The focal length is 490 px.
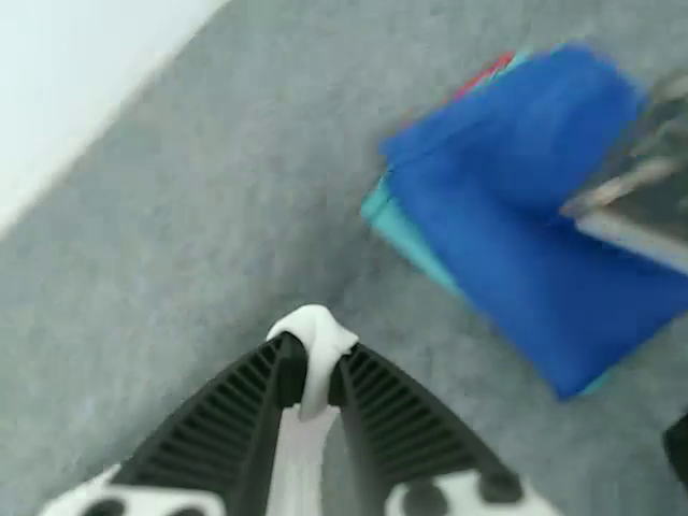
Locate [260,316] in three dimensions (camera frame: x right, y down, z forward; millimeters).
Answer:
(-42, 36, 280)

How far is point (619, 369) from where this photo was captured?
0.269 meters

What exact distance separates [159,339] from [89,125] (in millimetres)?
143

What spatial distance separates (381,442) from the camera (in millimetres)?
92

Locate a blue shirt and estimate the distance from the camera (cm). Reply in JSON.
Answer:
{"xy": [536, 205], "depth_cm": 26.8}

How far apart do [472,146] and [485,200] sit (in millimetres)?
32

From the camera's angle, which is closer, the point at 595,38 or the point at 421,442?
the point at 421,442

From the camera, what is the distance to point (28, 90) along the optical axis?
1.053 feet

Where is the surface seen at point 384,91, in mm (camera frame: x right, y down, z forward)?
(31, -101, 306)

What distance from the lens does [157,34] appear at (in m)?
0.322

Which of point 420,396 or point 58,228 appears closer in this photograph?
point 420,396

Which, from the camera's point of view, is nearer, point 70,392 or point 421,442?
point 421,442

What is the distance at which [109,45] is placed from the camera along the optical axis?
323 mm

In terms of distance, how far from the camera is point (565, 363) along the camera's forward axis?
0.839 ft

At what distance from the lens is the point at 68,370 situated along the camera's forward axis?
27.9cm

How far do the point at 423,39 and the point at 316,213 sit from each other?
13.3 cm

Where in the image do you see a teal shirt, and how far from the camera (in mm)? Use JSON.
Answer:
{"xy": [404, 232], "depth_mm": 286}

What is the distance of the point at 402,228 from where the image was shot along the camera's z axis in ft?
0.940

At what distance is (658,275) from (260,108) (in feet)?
0.800
